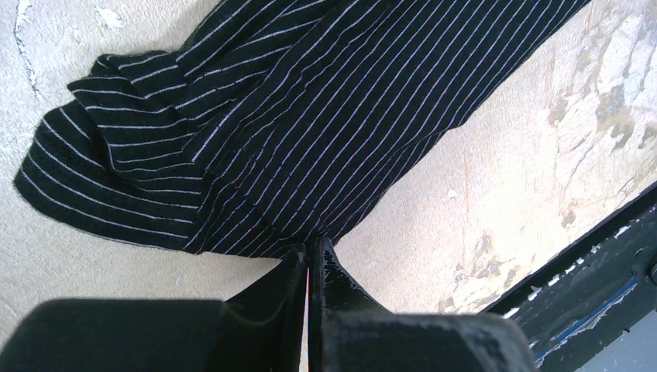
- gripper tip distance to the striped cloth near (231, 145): 5.7cm
